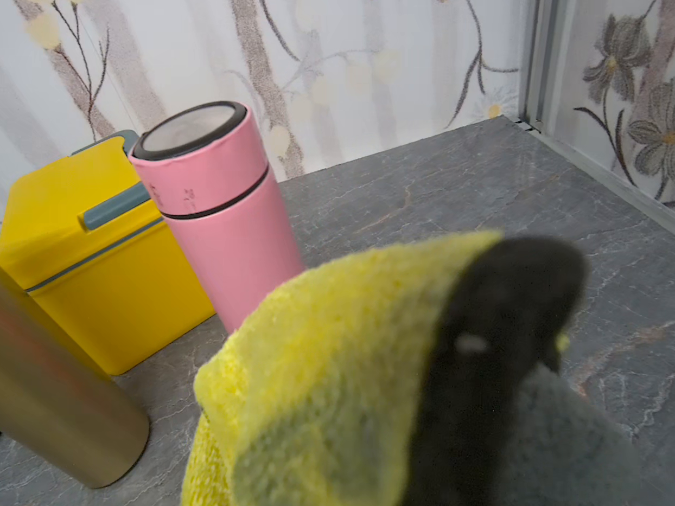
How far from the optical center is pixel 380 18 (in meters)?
0.516

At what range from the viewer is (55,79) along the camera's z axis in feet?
1.583

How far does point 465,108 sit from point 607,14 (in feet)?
0.601

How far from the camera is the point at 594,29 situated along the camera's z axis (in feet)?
1.605

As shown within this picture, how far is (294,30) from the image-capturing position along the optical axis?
1.660 feet

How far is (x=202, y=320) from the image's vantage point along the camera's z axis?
38.7cm

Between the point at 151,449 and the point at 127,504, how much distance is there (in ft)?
0.130

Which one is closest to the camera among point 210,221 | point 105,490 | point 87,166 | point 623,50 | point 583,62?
point 210,221

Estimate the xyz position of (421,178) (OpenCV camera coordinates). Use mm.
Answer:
(111, -95, 517)

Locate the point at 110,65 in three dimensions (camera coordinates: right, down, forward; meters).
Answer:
(-0.319, -0.246, 0.487)

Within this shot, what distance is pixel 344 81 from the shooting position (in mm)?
552

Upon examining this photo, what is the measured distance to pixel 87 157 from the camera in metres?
0.388

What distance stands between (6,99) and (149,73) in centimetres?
21.0

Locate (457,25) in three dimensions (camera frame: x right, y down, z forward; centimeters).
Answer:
(16.2, -29.3, 53.4)

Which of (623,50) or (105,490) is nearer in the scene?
(105,490)

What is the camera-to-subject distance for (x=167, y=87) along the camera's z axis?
1.688ft

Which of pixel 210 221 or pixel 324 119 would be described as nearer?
pixel 210 221

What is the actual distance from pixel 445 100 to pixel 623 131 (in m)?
0.222

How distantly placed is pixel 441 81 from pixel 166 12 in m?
0.397

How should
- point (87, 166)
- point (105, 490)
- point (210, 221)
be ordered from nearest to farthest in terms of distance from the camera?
1. point (210, 221)
2. point (105, 490)
3. point (87, 166)

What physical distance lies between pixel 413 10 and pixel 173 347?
0.507 metres

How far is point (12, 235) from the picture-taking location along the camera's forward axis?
0.937 feet

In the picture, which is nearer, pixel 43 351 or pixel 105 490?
pixel 43 351
